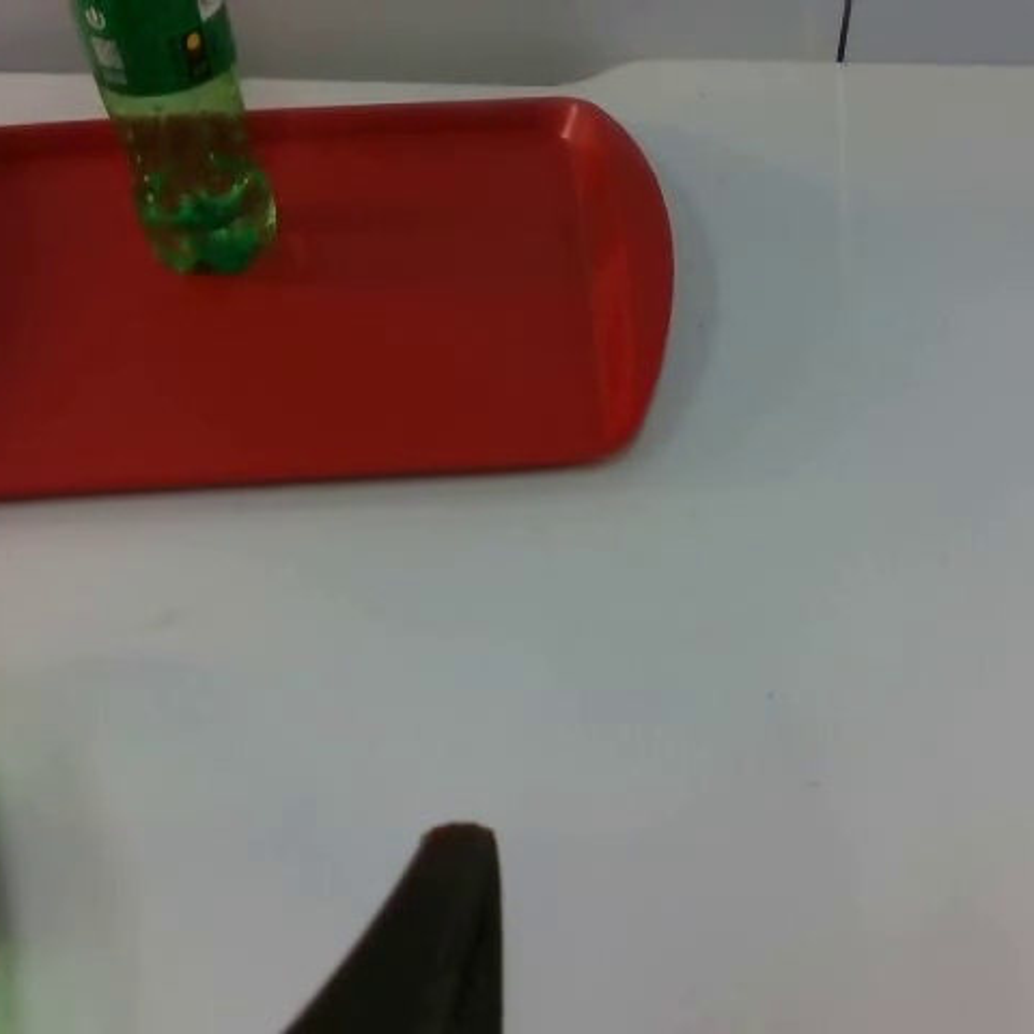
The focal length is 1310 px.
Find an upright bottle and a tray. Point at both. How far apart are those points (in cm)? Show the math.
Upright bottle: at (182, 151), depth ~ 57.1 cm
Tray: at (408, 324), depth ~ 59.0 cm
Offset in the image plane ~ 11.8 cm
Depth offset = 59.0 - 57.1 = 1.9 cm
Straight-line distance = sqrt(offset in the image plane**2 + depth offset**2) = sqrt(11.8**2 + 1.9**2) = 12.0 cm
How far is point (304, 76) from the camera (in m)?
0.757
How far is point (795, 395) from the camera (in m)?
0.556
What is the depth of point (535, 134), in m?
0.676
